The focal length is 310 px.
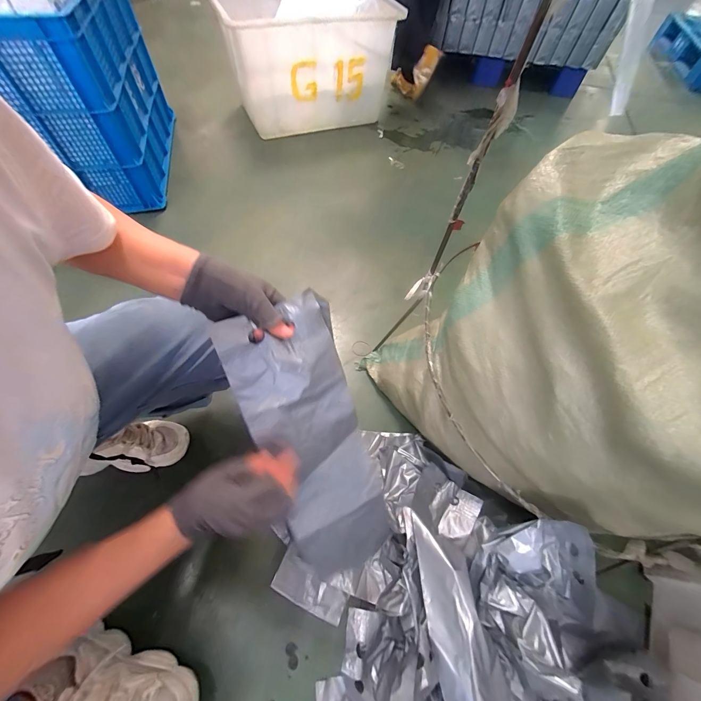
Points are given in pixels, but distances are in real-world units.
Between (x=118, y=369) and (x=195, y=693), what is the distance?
52.2 cm

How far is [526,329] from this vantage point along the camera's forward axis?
1.491 feet

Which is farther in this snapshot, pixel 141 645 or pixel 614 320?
pixel 141 645

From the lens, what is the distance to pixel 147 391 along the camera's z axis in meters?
0.45

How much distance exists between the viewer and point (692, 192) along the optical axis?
328mm

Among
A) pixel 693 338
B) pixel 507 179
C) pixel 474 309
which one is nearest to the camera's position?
pixel 693 338

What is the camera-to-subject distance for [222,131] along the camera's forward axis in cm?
171.3

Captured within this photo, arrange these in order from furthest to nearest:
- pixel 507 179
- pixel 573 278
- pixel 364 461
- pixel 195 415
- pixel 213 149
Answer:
pixel 213 149
pixel 507 179
pixel 195 415
pixel 364 461
pixel 573 278

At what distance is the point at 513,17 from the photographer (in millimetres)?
1570

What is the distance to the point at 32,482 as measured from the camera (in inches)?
9.29

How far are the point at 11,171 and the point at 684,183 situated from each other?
0.62 meters

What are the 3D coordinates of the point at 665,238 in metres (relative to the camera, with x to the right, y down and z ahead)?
(0.359, -0.128, 0.350)

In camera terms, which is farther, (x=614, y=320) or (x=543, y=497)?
(x=543, y=497)

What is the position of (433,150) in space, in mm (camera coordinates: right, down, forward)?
(408, -978, 1503)

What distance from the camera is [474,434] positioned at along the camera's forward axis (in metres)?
0.54

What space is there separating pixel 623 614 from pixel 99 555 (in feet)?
2.85

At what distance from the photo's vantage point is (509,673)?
1.554 ft

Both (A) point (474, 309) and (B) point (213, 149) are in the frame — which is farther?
(B) point (213, 149)

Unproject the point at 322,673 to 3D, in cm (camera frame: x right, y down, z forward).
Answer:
(-4.9, 56.2, 53.4)

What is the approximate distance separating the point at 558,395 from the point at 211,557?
0.73 metres

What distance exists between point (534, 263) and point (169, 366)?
559 mm

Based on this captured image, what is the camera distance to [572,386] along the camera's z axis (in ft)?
1.29

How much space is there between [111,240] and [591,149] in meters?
0.64
